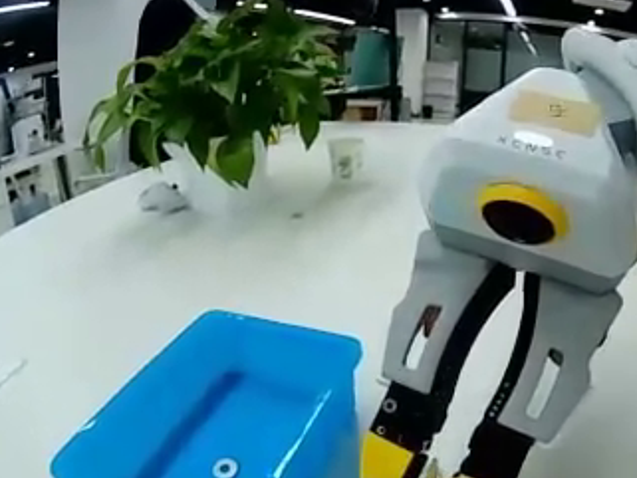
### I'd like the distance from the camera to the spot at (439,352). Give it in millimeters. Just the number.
149

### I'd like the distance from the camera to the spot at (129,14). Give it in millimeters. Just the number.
2908

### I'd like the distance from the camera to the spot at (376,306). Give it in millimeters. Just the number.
382

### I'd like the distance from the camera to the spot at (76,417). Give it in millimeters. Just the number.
268

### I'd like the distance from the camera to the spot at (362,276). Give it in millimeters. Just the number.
438

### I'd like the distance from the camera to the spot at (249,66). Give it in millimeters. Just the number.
520

